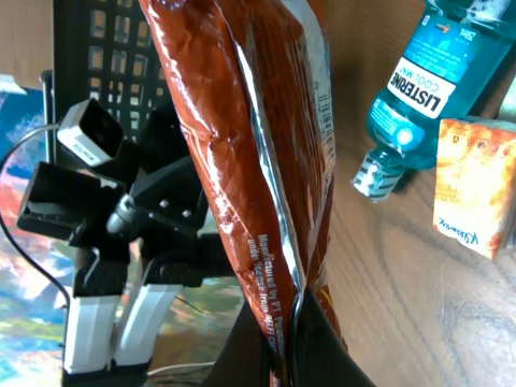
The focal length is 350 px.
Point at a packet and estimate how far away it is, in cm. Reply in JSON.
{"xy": [492, 151], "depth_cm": 17.9}
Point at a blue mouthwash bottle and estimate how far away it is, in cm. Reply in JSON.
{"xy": [468, 31], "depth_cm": 20.5}
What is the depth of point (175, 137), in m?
0.341
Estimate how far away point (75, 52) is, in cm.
34.7
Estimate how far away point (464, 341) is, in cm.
23.4
